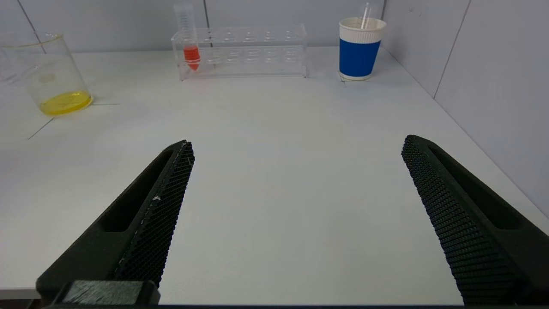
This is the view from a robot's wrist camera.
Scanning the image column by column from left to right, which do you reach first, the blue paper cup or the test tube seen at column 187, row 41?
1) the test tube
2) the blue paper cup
1
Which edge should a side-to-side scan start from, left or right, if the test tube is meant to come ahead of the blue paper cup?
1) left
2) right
1
